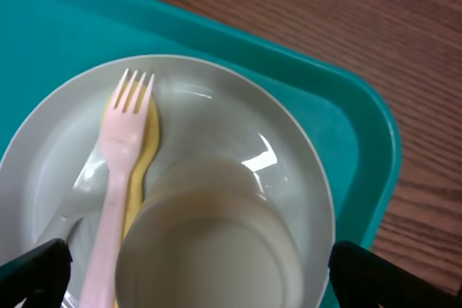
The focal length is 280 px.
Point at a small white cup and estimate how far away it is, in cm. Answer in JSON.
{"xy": [215, 217], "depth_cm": 7.9}
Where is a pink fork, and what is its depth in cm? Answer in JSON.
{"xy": [121, 162], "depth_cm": 15.2}
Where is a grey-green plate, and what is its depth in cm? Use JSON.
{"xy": [44, 154], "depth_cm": 16.3}
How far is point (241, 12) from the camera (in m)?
0.169
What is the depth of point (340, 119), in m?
0.162
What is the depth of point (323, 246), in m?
0.155
